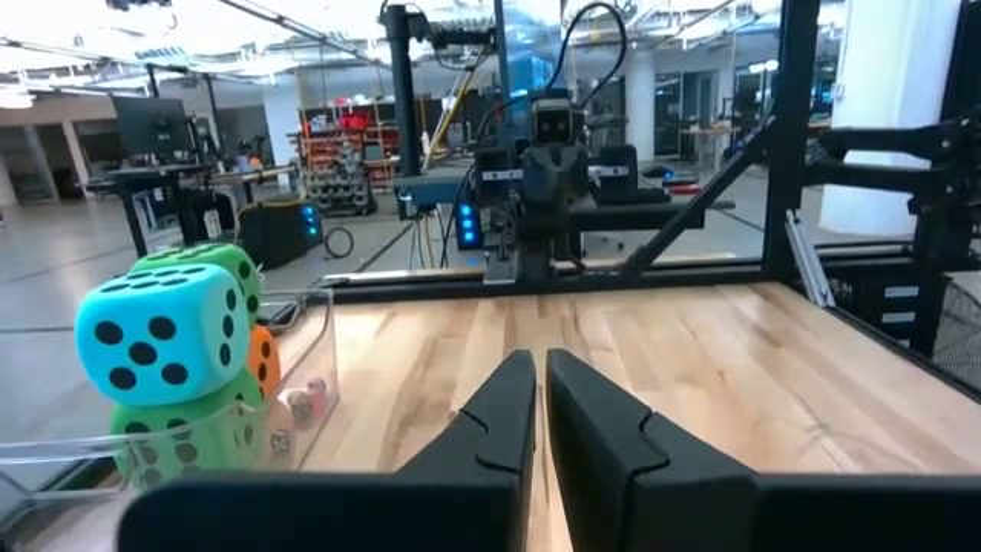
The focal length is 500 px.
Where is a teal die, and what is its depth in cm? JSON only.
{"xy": [161, 321], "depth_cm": 31.2}
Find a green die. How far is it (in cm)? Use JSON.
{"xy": [226, 253], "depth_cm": 43.4}
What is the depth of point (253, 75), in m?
5.132
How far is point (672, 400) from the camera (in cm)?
45.3
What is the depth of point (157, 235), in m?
4.832
